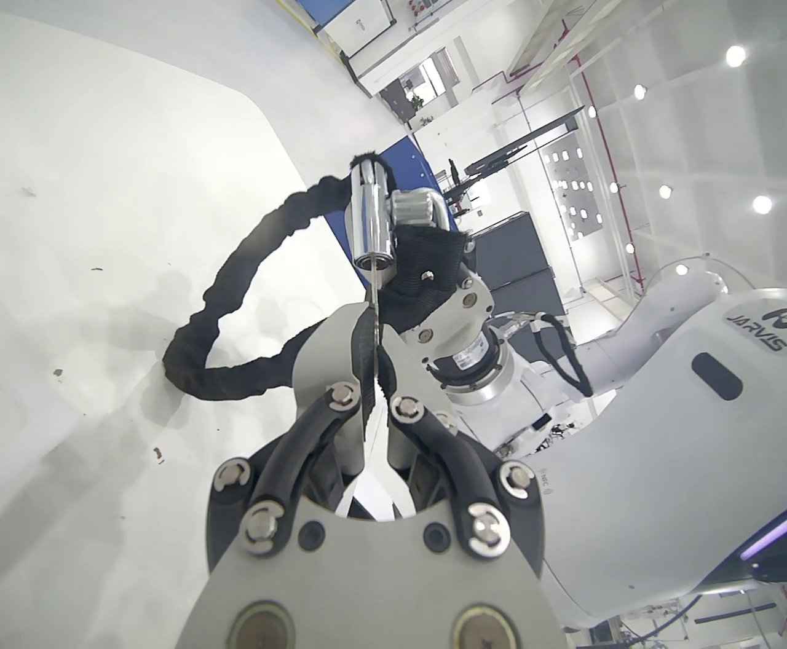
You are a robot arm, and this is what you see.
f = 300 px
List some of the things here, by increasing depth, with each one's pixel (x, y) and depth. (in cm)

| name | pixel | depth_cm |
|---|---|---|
| dark gray cabinet | [511, 261] | 350.4 |
| white cabinet | [362, 21] | 397.7 |
| dark gray cabinet | [394, 94] | 571.7 |

